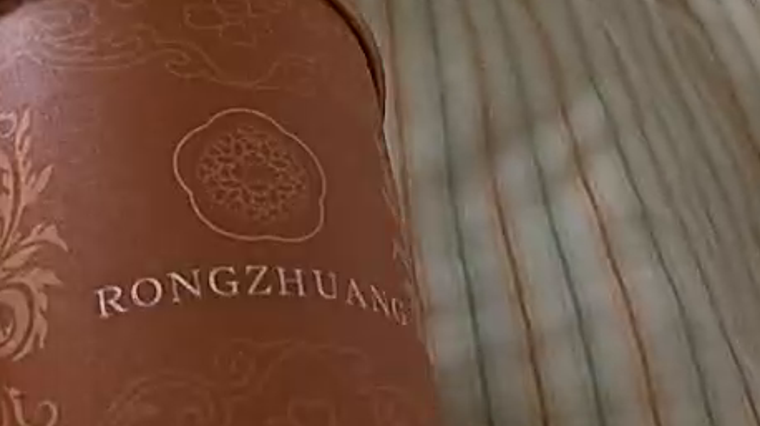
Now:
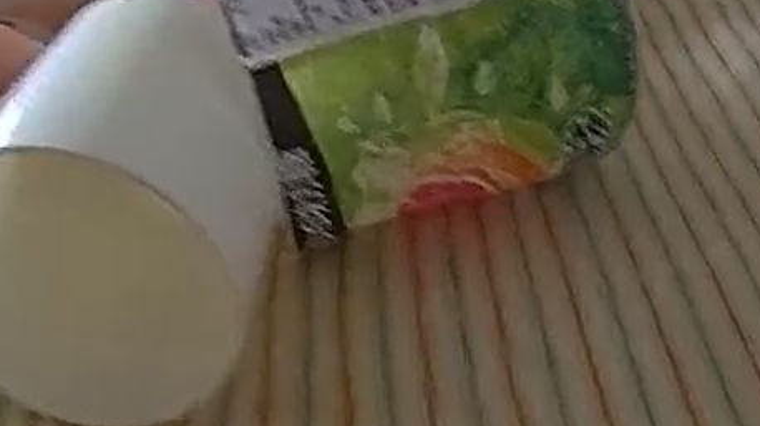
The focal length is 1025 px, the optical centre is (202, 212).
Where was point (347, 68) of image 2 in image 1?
out of view
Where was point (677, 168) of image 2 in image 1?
hidden
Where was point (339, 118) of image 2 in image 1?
out of view
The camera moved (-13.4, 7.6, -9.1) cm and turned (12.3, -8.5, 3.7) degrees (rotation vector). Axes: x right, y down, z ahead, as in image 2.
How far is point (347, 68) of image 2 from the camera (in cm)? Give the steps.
Match in image 1: out of view, so can't triangulate
Depth by eye ~ 22.7 cm
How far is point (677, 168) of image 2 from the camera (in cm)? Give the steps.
Match in image 1: hidden, so can't triangulate
Depth by eye ~ 26.7 cm
